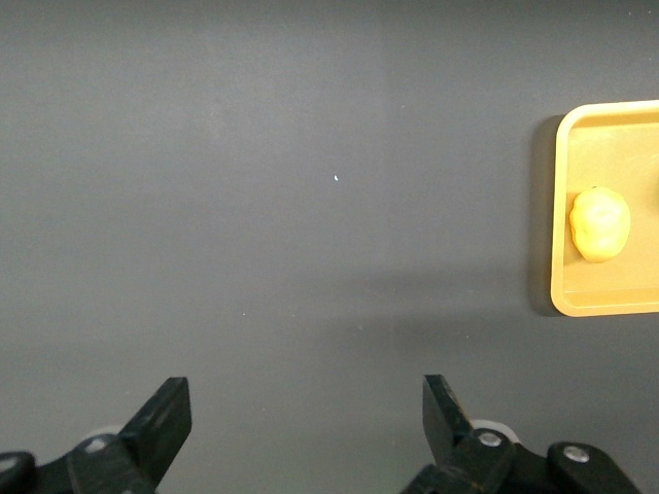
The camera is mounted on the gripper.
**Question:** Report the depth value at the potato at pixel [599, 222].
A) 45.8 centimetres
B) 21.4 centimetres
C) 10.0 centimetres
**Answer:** A

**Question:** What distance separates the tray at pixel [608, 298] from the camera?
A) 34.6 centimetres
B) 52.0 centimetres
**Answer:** B

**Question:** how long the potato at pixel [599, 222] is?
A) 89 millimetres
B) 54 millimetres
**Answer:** A

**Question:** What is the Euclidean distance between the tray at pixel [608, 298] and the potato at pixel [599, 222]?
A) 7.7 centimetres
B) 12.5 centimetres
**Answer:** B

